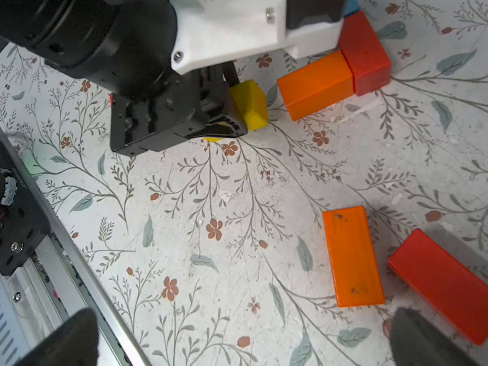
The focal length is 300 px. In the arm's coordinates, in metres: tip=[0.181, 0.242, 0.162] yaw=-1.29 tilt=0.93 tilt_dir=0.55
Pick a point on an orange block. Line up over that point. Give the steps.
Orange block: at (350, 254)
Where the gripper would land: (319, 311)
Offset right in the image: about 0.028 m
Offset up in the image: about 0.033 m
Image right, in the arm's axes = (cos(yaw), sin(yaw)) = (cos(-1.29), sin(-1.29)) = (0.277, -0.961)
Image up, in the arm's axes = (-sin(yaw), cos(yaw)) = (0.961, 0.277)
Move = offset right * image right + offset up * image up = 0.028 * (0.277, -0.961) + 0.033 * (0.961, 0.277) = (0.039, -0.018) m
Goal = tip + move = (0.181, 0.242) + (0.039, -0.018) = (0.220, 0.224) m
Distance to move = sqrt(0.039^2 + (-0.018)^2) = 0.043 m
Lined up before the move (within 0.02 m)? 0.043 >= 0.02, so no
